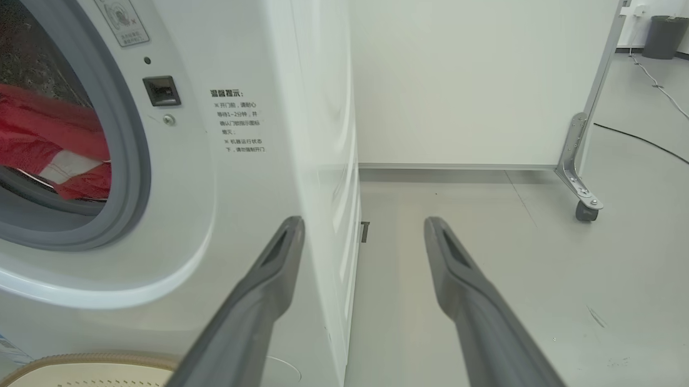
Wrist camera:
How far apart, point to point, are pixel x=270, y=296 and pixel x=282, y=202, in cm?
16.5
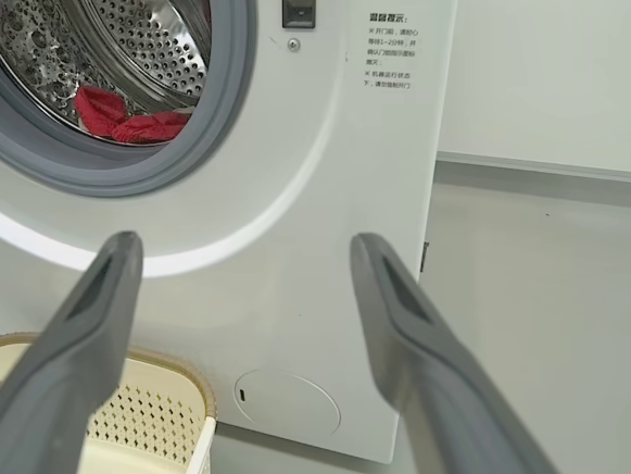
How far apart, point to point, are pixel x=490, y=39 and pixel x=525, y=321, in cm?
42.1
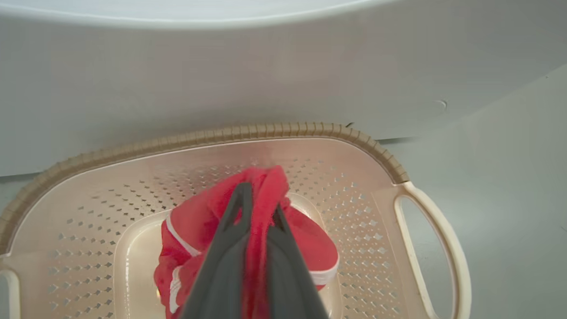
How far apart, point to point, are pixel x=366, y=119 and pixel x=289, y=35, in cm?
15.6
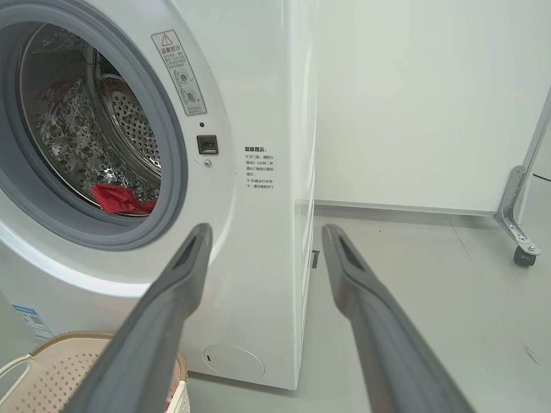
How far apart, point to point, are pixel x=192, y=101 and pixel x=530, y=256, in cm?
88.7
